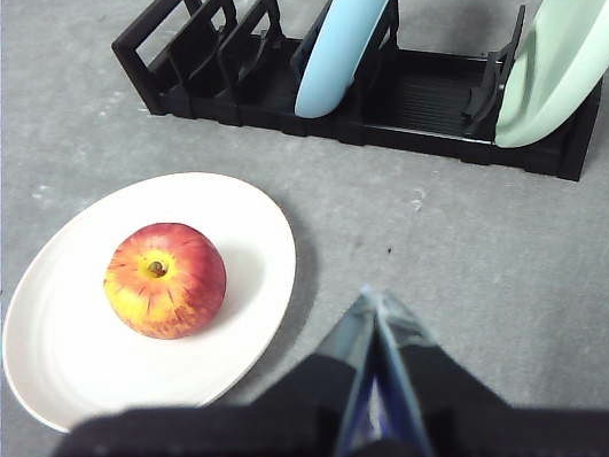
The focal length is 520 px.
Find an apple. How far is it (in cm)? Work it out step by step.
Pixel: (166, 276)
Edge pixels: (125, 239), (208, 322)
Apparent span = sqrt((208 - 125)^2 + (322 - 239)^2) = 117 px
True span ≈ 7.3 cm
Distance = focal length * true span / apparent span = 520 * 7.3 / 117 = 32.4 cm
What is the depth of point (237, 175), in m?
0.45
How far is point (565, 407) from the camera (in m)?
0.30
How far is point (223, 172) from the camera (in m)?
0.45
